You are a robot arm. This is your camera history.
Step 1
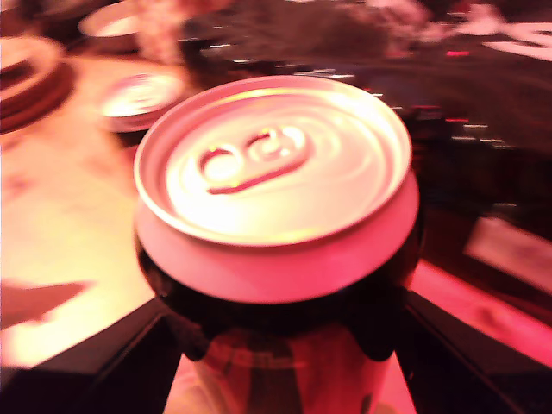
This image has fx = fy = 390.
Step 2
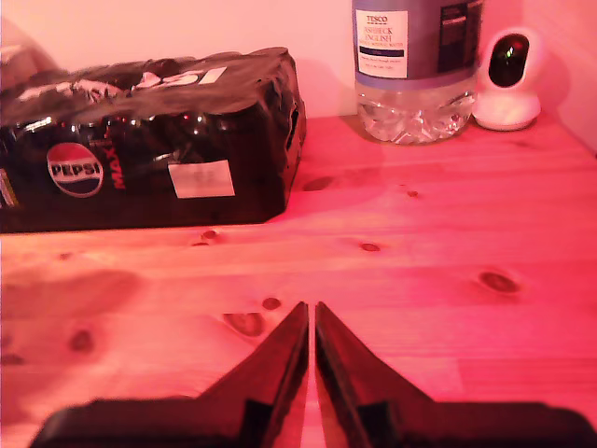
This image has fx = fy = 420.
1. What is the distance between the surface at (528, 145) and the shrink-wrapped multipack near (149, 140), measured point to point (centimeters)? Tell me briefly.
Around 42.5 centimetres, point to point.
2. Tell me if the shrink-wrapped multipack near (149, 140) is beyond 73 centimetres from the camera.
no
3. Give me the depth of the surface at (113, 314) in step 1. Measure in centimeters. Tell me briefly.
The depth is 29.4 centimetres.
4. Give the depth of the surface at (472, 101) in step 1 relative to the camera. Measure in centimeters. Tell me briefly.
It's 23.4 centimetres away.
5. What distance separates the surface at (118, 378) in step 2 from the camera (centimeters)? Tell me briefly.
Depth: 29.9 centimetres.
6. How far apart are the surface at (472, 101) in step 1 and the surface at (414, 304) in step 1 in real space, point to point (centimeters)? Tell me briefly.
Around 17.2 centimetres.
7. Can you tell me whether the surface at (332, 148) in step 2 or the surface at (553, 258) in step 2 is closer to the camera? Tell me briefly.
Looks like the surface at (553, 258) in step 2.
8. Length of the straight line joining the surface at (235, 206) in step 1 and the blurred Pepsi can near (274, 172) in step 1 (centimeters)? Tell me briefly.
Approximately 1.2 centimetres.
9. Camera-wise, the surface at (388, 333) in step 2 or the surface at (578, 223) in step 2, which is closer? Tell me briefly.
Should be the surface at (388, 333) in step 2.
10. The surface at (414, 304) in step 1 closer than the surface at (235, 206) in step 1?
no
